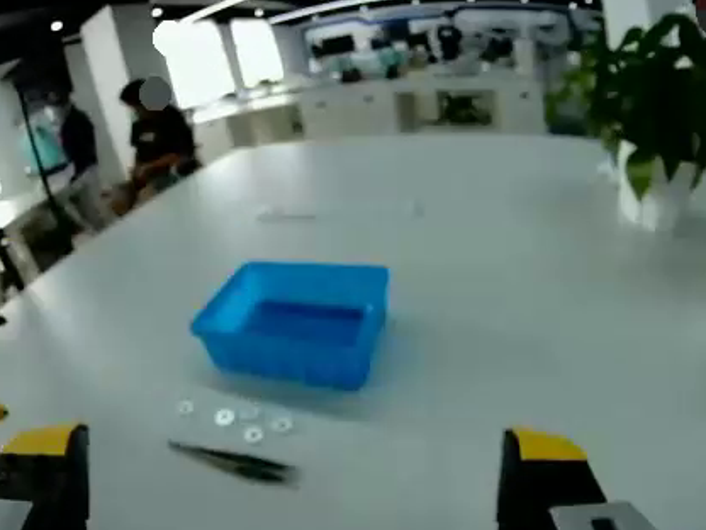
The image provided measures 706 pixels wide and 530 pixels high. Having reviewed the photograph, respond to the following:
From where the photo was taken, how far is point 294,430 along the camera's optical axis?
0.893 ft

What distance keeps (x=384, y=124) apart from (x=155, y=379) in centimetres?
239.1

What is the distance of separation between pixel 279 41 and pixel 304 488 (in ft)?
17.960

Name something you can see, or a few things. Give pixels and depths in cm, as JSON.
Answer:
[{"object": "container", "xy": [292, 318], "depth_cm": 39.1}]

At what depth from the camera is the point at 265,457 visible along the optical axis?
250 mm

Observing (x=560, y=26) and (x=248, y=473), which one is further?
(x=560, y=26)

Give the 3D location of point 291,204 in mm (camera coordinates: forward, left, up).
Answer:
(684, 118, 116)

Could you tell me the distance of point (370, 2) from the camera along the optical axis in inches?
160.91

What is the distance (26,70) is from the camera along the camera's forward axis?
1.022 meters

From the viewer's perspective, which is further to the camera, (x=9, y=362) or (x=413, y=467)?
(x=9, y=362)

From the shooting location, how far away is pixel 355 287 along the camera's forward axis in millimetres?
377

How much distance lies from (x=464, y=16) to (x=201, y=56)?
3520 mm

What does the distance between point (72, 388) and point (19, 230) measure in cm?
234.9

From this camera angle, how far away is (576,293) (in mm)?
365

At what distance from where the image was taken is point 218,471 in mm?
238

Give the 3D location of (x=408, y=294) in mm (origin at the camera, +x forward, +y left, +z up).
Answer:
(409, -63, -34)

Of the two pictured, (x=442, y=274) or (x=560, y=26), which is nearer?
(x=442, y=274)

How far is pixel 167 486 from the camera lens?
222 mm
